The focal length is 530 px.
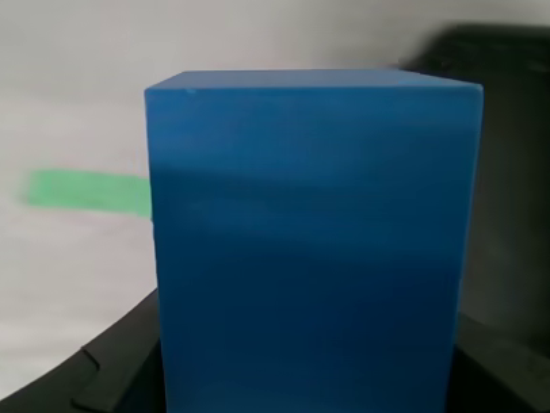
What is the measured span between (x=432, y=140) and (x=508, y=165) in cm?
28.0

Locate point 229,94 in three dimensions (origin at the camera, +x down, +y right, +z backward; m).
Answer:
(-0.014, -0.006, -0.064)

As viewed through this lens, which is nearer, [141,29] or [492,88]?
[141,29]

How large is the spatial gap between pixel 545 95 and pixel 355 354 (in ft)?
1.00

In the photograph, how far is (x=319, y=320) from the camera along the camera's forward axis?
73 mm

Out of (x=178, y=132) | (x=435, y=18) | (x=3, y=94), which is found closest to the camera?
(x=178, y=132)

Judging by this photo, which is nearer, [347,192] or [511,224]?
[347,192]

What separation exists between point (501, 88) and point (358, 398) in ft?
0.94

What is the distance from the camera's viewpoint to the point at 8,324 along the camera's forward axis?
9.77 inches

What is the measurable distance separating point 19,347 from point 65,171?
0.294 ft

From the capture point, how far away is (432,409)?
7.7cm

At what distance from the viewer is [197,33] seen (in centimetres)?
27.1

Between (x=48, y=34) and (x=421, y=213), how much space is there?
9.41 inches

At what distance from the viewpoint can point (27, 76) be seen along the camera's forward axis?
25.0 cm

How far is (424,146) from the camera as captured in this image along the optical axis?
67 millimetres

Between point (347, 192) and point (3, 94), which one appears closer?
point (347, 192)

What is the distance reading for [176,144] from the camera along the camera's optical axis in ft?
0.22

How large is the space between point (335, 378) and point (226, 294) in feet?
0.07

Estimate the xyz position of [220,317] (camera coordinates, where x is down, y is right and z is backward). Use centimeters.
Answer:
(1.5, -0.8, -7.3)

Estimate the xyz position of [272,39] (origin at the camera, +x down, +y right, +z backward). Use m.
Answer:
(-0.088, -0.001, -0.282)

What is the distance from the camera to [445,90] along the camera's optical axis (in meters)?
0.07

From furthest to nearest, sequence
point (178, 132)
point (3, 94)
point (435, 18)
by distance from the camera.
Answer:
point (435, 18), point (3, 94), point (178, 132)

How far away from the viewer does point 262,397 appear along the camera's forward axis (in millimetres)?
76
